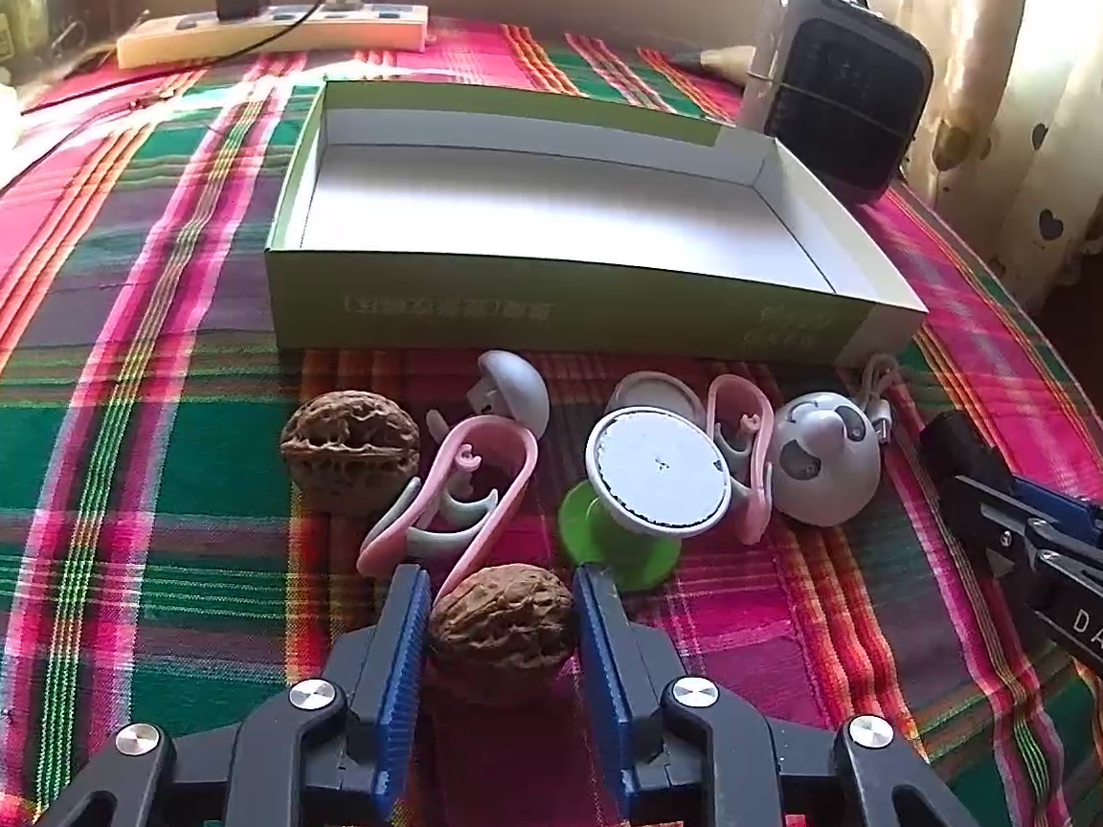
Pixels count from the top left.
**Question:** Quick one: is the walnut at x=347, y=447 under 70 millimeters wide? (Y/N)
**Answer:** Y

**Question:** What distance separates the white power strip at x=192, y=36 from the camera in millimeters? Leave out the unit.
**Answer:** 334

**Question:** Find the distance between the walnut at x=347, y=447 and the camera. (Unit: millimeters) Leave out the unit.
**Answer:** 125

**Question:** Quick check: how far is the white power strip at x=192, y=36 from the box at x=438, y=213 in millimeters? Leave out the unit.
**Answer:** 321

